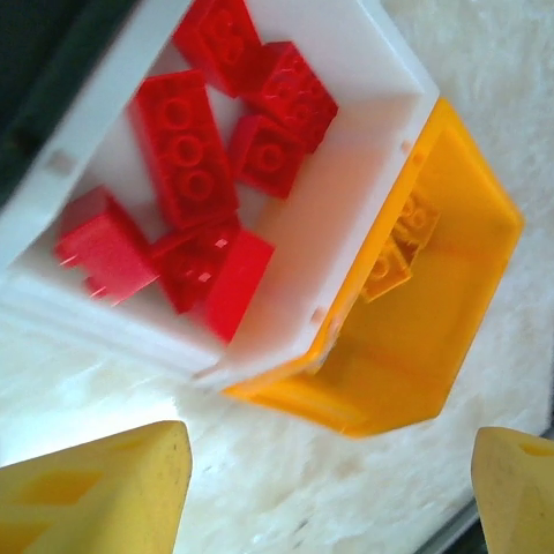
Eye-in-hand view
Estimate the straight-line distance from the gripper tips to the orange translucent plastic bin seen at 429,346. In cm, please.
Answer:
20.7 centimeters.
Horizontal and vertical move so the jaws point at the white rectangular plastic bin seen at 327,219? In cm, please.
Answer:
Left: 0.3 centimeters / up: 0.4 centimeters.
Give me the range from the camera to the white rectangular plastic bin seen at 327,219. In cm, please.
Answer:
21.5 centimeters.
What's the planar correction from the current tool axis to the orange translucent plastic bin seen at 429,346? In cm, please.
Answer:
Right: 6.2 centimeters / down: 9.4 centimeters.
